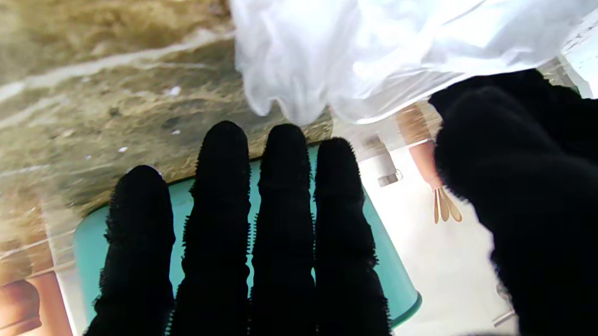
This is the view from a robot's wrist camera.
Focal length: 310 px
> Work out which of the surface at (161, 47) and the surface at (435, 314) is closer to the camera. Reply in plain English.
The surface at (161, 47) is in front.
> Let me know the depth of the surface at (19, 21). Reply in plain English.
That's 6.5 cm.
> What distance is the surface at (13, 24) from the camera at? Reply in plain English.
Close to 6.5 cm.
